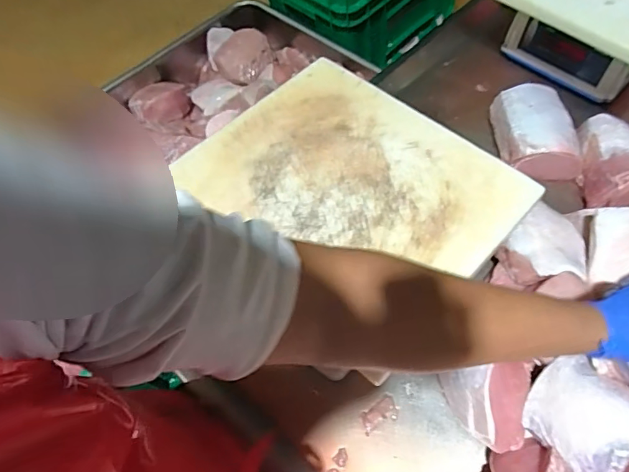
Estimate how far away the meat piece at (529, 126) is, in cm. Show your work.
Edges: (538, 83), (538, 181)
Actual size ≈ 16.6 cm
Apparent size = 181 − 83 = 98 px
Focal length ≈ 470 px
Depth = focal length × actual size ÷ apparent size = 470 × 16.6 ÷ 98 = 79.6 cm
